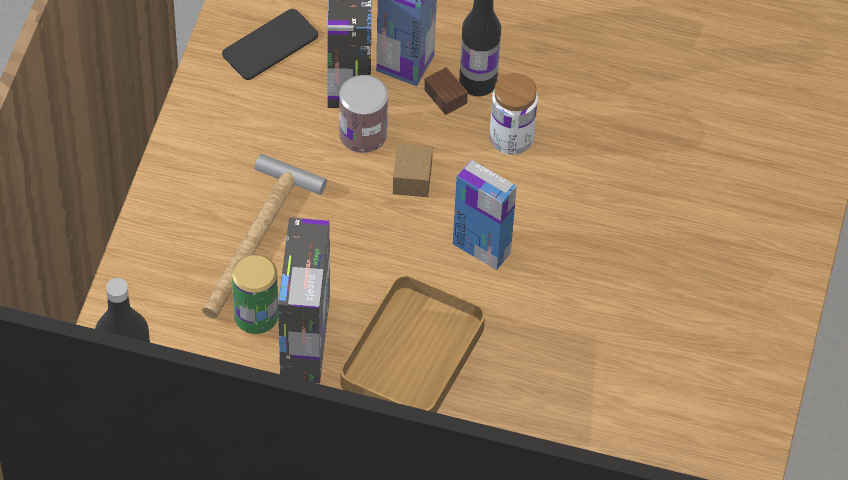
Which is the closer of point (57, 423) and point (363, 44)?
point (57, 423)

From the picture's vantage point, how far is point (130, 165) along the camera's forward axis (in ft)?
17.799

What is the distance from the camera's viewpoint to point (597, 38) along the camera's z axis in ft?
15.680

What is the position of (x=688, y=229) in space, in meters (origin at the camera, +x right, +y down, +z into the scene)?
(0.403, -0.016, 4.579)

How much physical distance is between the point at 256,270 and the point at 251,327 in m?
0.107

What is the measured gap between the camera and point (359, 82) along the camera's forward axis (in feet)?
15.031

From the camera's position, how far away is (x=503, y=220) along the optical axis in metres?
4.428

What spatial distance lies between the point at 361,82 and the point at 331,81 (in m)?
0.069

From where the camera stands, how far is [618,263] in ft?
14.898

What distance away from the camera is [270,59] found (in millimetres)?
4729

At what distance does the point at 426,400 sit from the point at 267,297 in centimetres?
27.7

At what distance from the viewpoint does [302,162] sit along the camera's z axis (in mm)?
4630

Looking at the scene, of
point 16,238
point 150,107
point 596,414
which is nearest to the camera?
point 596,414

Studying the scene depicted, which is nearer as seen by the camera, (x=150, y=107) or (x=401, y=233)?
(x=401, y=233)

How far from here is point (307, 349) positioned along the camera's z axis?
14.217ft

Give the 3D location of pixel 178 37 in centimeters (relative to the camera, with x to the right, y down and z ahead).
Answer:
(-48.4, -39.9, 592.1)

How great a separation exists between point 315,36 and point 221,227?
0.387m
